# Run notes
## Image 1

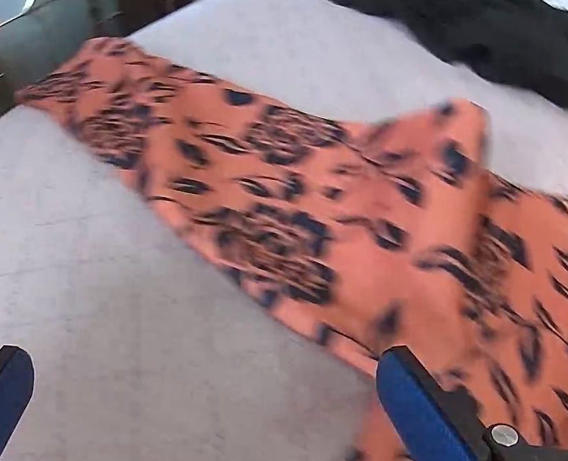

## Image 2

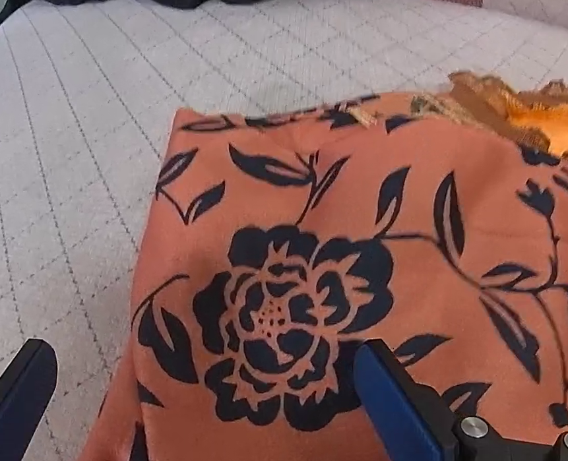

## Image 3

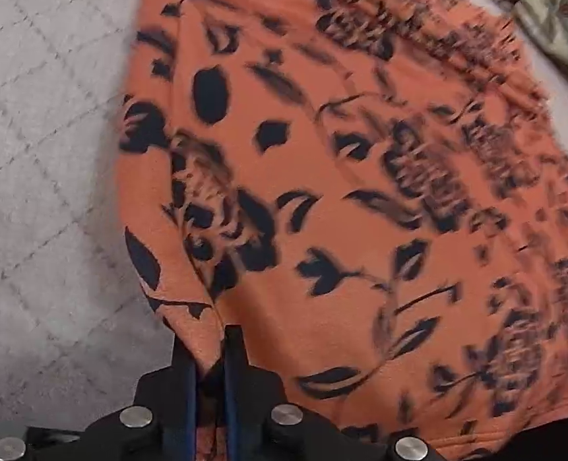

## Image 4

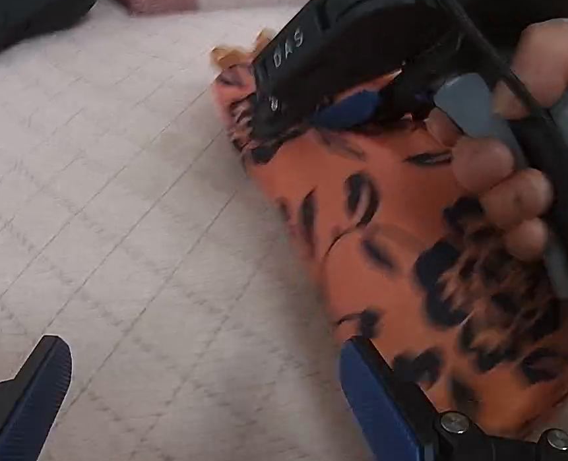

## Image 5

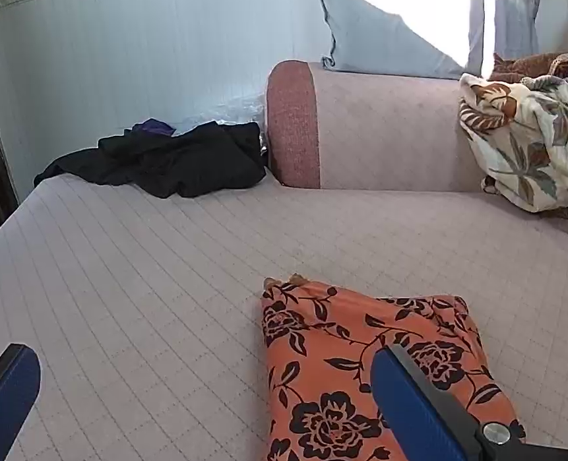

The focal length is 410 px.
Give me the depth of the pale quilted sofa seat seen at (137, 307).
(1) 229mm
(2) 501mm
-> (2)
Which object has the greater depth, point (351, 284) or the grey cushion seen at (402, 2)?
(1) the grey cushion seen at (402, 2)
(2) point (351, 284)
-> (1)
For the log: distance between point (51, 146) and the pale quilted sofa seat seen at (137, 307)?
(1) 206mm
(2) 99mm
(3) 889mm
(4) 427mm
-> (3)
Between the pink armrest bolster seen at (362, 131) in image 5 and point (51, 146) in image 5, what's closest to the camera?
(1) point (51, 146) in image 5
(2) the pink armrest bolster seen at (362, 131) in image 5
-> (2)
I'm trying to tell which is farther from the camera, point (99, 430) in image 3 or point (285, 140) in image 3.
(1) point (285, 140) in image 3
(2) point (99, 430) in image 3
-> (1)
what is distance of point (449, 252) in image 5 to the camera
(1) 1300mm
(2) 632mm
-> (2)
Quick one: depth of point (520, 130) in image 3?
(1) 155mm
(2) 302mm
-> (2)
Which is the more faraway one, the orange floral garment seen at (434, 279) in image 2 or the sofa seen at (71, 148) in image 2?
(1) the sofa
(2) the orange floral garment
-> (1)
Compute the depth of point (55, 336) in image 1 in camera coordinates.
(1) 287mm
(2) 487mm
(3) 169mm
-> (3)
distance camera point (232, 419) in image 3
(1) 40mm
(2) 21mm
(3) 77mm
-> (3)
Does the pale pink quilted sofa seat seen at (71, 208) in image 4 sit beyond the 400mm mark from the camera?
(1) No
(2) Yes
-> (1)
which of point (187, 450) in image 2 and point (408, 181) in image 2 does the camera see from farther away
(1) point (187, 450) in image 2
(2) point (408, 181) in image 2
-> (2)
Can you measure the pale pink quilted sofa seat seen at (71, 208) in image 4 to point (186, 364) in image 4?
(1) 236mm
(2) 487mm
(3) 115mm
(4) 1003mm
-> (3)
